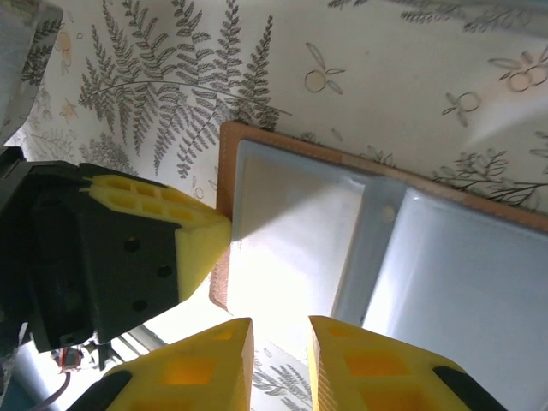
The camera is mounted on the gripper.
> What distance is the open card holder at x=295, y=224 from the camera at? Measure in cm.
about 13.5 cm
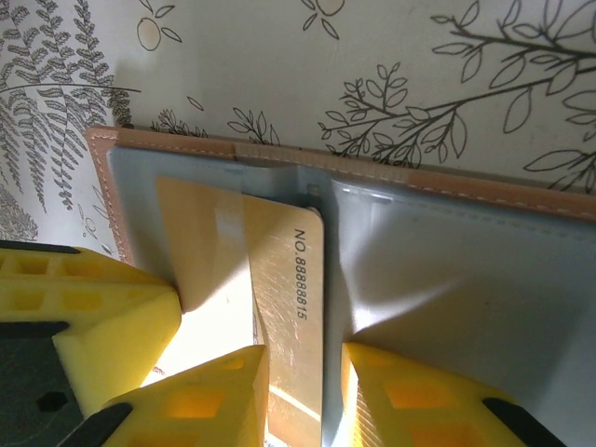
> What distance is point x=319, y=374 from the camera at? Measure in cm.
about 9.9 cm
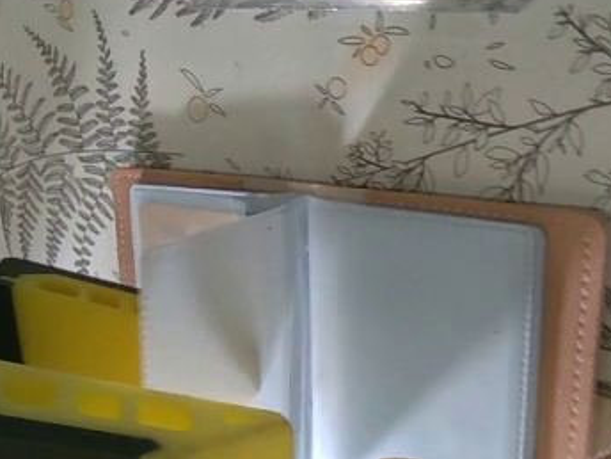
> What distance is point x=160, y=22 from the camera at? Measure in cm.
about 21.8 cm
